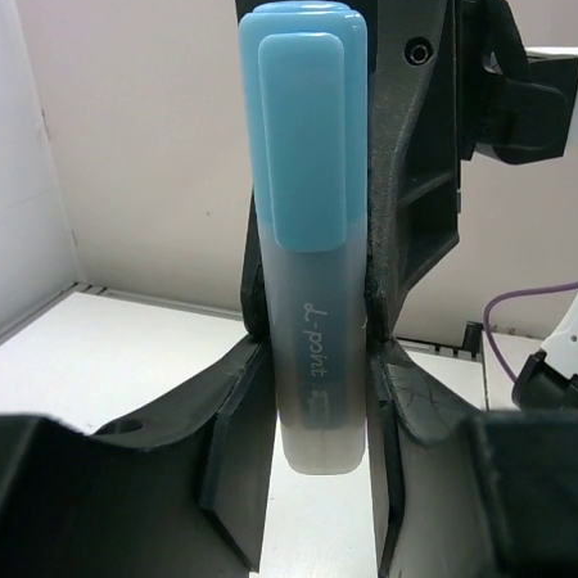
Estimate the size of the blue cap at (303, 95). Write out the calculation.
True size ≈ 4.5 cm
Edge pixels: (303, 1), (303, 251)
Size in the image = 251 − 1 = 250 px
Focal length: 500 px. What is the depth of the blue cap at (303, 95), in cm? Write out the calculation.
Distance = focal length × true size / size in the image = 500 × 4.5 / 250 = 9.0 cm
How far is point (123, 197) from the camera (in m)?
0.843
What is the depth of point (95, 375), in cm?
67.7
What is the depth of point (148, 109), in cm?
77.1
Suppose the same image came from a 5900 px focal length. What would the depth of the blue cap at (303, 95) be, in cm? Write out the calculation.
Distance = focal length × true size / size in the image = 5900 × 4.5 / 250 = 106.2 cm
